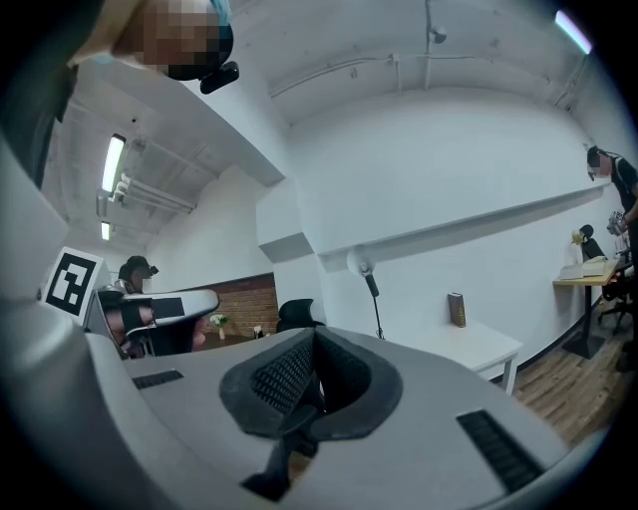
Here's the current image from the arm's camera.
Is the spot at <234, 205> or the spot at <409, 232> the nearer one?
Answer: the spot at <409, 232>
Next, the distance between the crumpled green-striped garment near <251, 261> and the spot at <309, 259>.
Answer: not found
